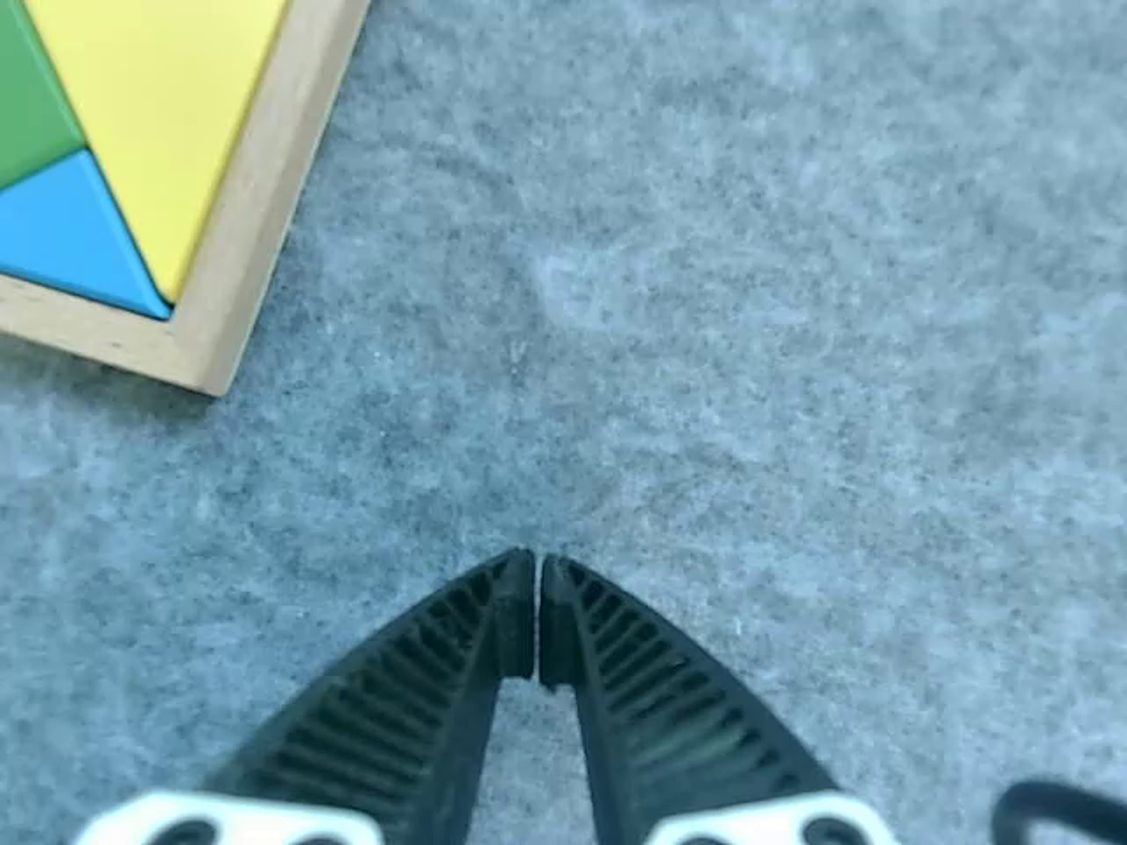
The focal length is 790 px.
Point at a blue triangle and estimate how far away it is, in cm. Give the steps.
Location: (64, 233)
Edges: (29, 281), (128, 231)
Span in pixels = sqrt((128 - 29)^2 + (281 - 231)^2) = 111 px
Real span: about 1.9 cm
Distance = focal length * real span / span in pixels = 790 * 1.9 / 111 = 13.5 cm
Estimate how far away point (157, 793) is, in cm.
13.1
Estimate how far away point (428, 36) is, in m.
0.148
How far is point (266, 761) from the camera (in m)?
0.081
